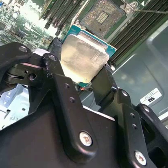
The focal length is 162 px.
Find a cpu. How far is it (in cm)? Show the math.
Location: (83, 54)
Edge pixels: (61, 45), (100, 69)
Apparent span = √((100 − 61)² + (69 − 45)²) = 46 px
Actual span ≈ 4.2 cm
Depth = focal length × actual span / apparent span = 162 × 4.2 / 46 = 14.8 cm
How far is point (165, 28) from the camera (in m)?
0.27
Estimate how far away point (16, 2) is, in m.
0.26
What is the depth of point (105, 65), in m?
0.15
